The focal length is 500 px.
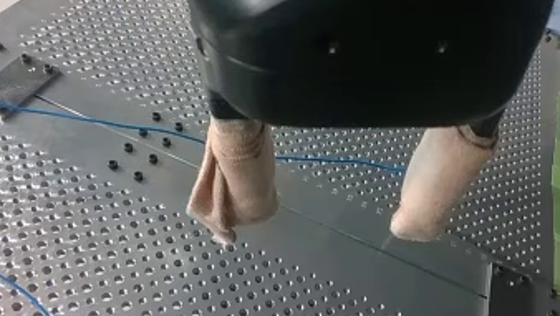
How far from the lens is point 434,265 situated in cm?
57.6

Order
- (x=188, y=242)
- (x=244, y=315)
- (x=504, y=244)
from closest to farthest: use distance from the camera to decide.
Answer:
(x=244, y=315) < (x=188, y=242) < (x=504, y=244)

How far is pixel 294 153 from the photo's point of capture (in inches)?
25.30

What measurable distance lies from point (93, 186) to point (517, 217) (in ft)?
1.738

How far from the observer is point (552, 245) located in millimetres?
638

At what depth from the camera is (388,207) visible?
0.618 metres

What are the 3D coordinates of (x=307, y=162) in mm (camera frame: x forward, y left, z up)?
(637, -35, -6)

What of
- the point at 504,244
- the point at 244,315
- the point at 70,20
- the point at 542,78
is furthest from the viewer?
the point at 542,78

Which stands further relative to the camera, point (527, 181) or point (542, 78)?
point (542, 78)

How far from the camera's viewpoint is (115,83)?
65.2 centimetres

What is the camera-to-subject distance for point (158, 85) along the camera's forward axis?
0.668m

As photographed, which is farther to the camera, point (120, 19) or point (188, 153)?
point (120, 19)

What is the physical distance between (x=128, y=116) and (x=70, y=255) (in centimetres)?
19.4

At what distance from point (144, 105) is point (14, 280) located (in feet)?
0.843

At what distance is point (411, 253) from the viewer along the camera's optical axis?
57.9 cm

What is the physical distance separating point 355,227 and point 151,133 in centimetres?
26.6

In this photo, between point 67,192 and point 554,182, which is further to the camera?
point 554,182

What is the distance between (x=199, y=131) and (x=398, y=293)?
12.02 inches

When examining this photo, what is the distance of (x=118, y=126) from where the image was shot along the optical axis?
606 millimetres

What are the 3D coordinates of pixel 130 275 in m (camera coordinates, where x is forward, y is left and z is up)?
(0.489, 0.143, -0.113)

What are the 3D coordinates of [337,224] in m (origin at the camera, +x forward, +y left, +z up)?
(0.584, -0.067, -0.078)

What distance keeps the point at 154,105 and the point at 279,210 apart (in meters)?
0.210

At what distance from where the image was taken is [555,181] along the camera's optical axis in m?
0.724
